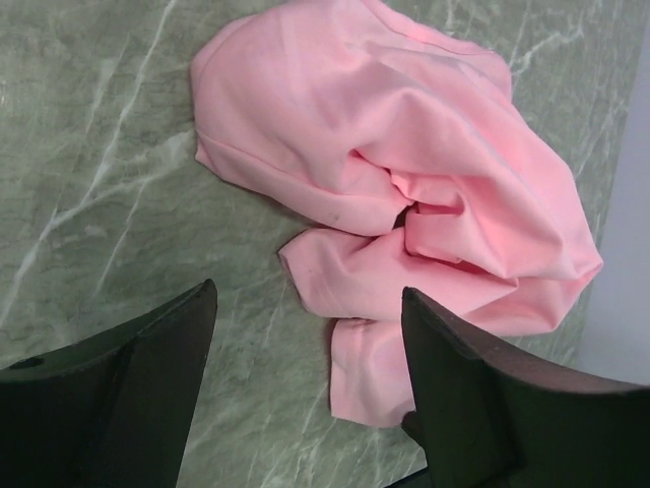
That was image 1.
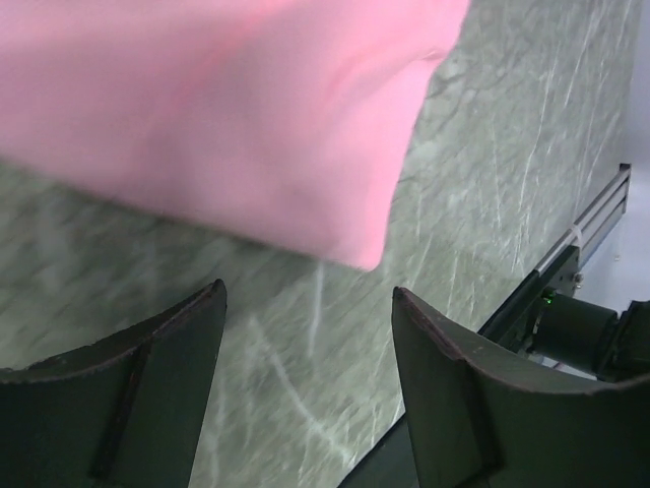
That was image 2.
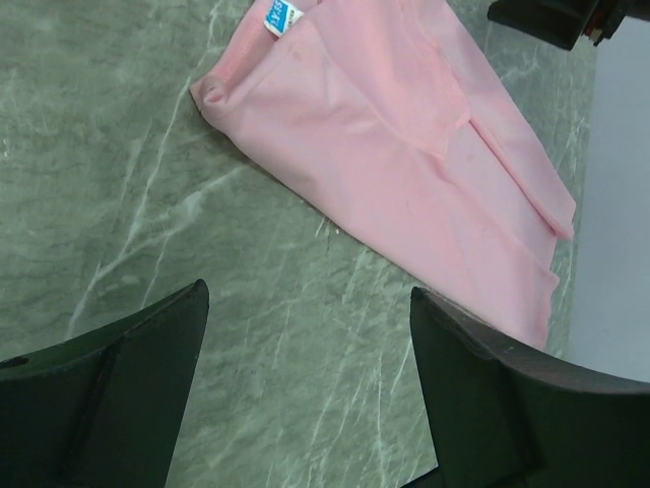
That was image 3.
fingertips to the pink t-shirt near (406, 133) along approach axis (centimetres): 23
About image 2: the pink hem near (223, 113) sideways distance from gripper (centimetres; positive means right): -3
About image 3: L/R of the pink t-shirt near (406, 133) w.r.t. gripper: right
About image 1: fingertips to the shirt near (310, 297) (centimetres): 10
